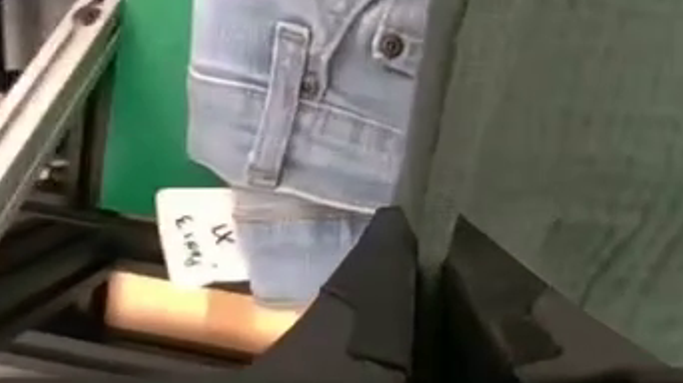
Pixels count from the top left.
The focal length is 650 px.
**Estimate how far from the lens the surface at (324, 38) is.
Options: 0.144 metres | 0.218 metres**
0.218 metres

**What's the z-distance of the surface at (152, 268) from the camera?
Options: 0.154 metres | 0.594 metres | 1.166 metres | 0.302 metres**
0.302 metres

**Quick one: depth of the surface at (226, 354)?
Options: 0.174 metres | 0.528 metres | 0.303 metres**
0.303 metres

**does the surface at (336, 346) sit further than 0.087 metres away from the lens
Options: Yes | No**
No

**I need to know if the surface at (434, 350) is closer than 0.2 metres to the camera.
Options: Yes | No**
Yes

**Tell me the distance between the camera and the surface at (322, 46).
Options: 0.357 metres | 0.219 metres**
0.219 metres

